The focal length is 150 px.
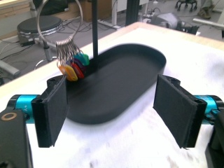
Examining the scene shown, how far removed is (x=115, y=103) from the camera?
30.5 centimetres

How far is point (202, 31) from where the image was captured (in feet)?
7.26

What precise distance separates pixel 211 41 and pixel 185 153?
478 millimetres

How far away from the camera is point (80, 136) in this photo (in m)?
0.25

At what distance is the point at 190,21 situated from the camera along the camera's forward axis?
244.0 cm

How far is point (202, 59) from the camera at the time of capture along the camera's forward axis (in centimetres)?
44.4

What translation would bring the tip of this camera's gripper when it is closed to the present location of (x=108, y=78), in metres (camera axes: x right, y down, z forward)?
(-0.010, -0.021, 0.255)

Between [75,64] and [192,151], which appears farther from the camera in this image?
[75,64]

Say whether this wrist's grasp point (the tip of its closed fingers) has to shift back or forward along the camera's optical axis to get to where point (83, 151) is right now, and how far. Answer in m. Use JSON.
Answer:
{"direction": "forward", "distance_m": 0.116}

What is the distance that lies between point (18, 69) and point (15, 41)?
2.742 feet

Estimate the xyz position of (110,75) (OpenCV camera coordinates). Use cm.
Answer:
(-0.4, -2.2, 37.8)

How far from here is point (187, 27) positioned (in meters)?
1.80

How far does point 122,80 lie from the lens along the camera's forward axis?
1.186 ft

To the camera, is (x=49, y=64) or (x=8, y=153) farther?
(x=49, y=64)

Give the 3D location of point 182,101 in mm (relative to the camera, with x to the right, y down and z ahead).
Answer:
(36, 9, 81)

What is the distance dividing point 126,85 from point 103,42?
244 millimetres

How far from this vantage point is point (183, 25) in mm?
1936

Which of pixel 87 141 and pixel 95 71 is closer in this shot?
pixel 87 141

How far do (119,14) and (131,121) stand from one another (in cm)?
262.4

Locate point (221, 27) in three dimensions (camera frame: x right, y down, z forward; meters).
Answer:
(1.521, -0.789, 2.258)

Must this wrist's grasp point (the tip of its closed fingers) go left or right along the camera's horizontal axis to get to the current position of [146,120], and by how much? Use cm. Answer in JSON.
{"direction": "right", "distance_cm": 6.2}

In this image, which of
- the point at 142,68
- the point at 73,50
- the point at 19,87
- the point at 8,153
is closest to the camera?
the point at 8,153

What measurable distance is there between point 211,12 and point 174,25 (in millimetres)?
1496

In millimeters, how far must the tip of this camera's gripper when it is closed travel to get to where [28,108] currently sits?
58

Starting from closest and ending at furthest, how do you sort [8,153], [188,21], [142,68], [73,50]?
[8,153] → [73,50] → [142,68] → [188,21]

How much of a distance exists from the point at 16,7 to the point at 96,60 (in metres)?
1.50

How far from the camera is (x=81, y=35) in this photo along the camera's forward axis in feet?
6.59
